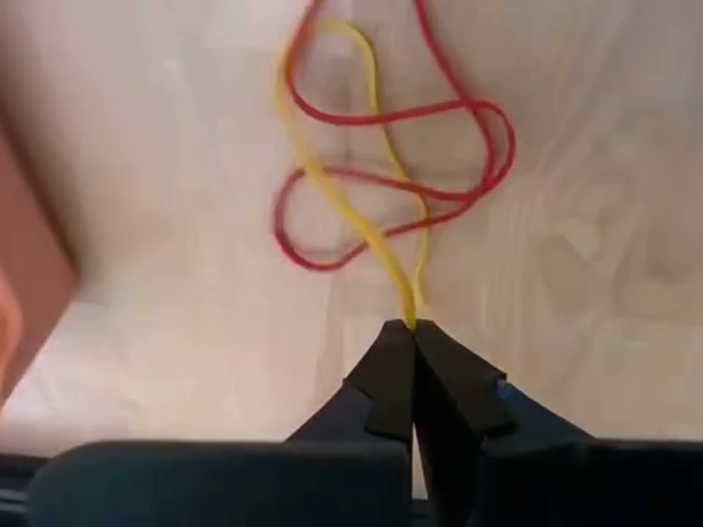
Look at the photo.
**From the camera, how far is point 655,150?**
134 mm.

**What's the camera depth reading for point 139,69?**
138 mm.

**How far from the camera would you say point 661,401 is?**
187 mm.

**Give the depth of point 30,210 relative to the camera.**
154 mm.

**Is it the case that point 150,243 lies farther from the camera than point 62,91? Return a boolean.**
True

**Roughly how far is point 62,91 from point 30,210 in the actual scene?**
39 mm.

